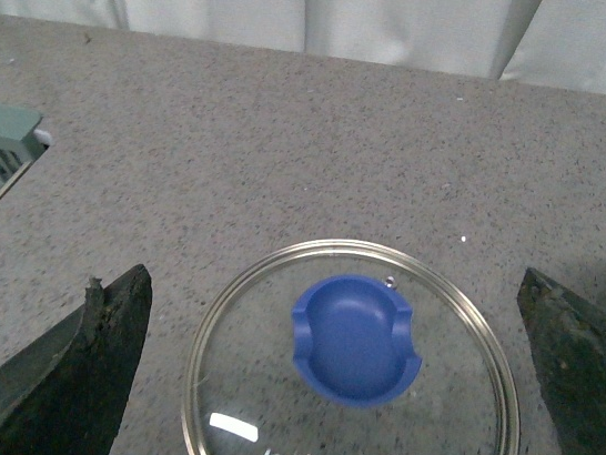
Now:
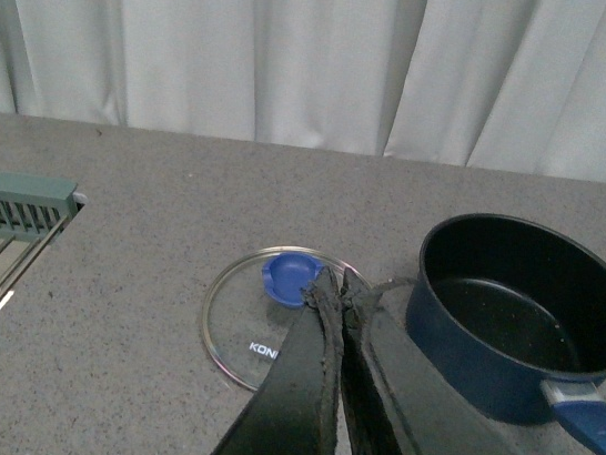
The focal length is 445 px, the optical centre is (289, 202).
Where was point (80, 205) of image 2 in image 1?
[44, 147]
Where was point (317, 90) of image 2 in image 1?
out of view
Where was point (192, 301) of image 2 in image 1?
[178, 334]
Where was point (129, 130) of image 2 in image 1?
[128, 35]
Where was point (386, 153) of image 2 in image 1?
[507, 75]
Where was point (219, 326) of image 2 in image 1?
[216, 393]
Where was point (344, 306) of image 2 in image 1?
on the gripper
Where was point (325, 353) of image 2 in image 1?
on the gripper
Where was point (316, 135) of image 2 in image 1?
[398, 45]
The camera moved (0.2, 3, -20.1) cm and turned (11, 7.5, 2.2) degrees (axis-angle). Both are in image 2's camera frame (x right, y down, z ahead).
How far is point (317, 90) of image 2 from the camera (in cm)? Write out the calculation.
In image 1: out of view, so can't triangulate
Estimated depth ≈ 62.5 cm
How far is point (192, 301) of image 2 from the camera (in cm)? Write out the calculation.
In image 1: (178, 334)
Lens distortion: small
Corrected for the turn = (178, 334) rotated by (-11, -7.5, -2.2) degrees = (109, 449)
Disparity in y = 449 - 301 = 148 px
Pixels from centre = 449 - 202 = 247 px
Depth = (focal length × move down - pixels from centre × move ahead) / disparity = (445 × 3 - 247 × (-20.1)) / 148 = (1335 - (-4964.7)) / 148 = 6299.7 / 148 = 42.6 cm
